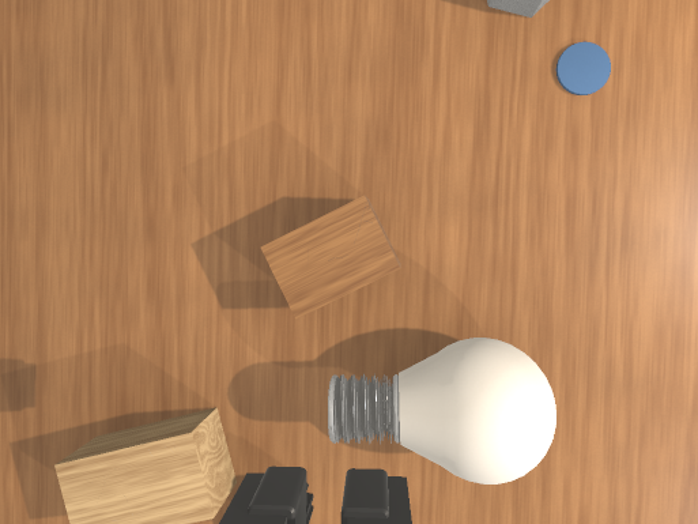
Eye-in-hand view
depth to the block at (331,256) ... 7.4 inches
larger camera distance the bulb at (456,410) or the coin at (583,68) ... The coin
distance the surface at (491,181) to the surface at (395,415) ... 4.1 inches
